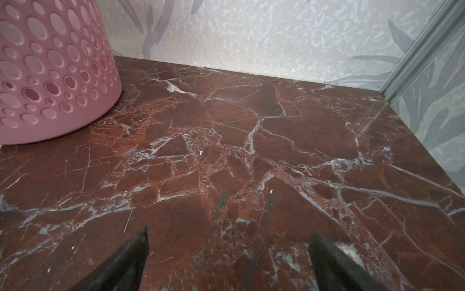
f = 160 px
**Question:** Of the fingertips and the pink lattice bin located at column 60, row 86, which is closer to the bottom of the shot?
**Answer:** the fingertips

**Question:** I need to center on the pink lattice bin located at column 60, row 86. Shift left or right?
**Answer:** left

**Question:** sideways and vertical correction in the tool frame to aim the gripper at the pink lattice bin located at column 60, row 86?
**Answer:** 19.7 centimeters left, 6.0 centimeters up

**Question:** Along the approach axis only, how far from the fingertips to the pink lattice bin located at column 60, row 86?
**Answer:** about 14.6 centimeters

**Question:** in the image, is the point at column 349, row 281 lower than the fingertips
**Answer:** yes

